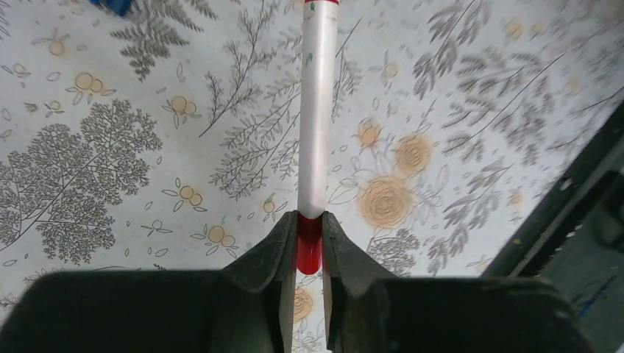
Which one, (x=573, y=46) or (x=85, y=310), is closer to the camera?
(x=85, y=310)

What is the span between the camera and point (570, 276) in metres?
0.274

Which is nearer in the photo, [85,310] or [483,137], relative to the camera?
[85,310]

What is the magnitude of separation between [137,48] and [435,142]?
0.719ft

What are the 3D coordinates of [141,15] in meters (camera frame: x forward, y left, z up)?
(0.202, 0.111, 0.106)

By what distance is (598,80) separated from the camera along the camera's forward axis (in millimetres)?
251

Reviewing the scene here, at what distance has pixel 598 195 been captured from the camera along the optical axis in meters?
0.267

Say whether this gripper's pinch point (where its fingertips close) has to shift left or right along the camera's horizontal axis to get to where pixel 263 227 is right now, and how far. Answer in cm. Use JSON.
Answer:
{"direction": "left", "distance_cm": 3.5}

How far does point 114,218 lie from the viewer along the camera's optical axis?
0.219m

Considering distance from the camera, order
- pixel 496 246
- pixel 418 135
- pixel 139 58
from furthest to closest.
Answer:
pixel 496 246
pixel 418 135
pixel 139 58

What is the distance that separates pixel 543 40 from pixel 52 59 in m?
0.346

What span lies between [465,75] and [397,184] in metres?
0.096

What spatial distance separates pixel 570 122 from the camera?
0.253m

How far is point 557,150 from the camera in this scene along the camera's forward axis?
0.256 m

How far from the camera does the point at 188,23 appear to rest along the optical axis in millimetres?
206

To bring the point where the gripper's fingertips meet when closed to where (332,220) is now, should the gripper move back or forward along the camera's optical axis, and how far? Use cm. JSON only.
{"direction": "back", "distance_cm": 2.1}

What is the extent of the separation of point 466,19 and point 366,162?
0.128 metres

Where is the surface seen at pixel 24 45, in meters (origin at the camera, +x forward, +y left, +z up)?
(0.196, 0.181, 0.084)

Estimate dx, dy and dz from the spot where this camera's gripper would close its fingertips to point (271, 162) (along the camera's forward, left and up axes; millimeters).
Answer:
(78, 28, 31)

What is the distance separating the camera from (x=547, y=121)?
9.86 inches

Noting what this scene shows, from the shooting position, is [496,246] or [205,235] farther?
[496,246]

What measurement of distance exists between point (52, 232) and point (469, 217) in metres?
0.308

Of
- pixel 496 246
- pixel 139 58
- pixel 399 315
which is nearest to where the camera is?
pixel 399 315

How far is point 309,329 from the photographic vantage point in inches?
9.92

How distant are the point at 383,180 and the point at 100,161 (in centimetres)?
20.0

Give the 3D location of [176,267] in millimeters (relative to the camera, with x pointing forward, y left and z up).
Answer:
(230, 100, -64)

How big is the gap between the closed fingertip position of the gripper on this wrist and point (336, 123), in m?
0.101
